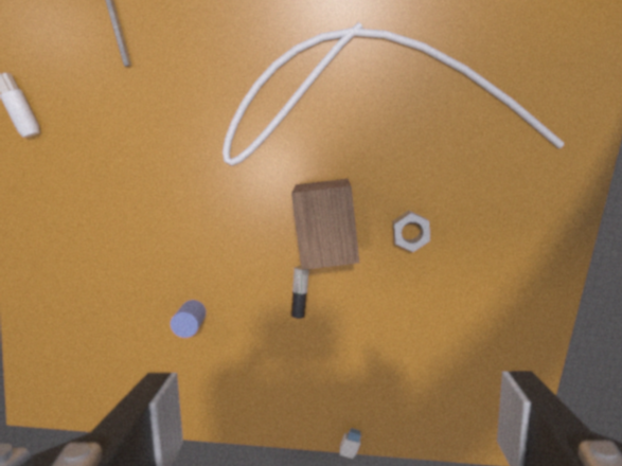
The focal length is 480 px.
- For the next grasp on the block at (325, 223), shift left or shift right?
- left
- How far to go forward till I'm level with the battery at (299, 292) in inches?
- about 12.7 inches
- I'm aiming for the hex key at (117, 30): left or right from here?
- left
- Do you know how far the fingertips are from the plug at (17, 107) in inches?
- about 16.8 inches
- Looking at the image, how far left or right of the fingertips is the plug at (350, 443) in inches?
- right: 0.5 inches
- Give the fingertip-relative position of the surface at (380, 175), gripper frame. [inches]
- right: 1.5 inches, up: 1.5 inches, forward: 13.2 inches
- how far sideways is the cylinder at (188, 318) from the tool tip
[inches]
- left: 5.5 inches
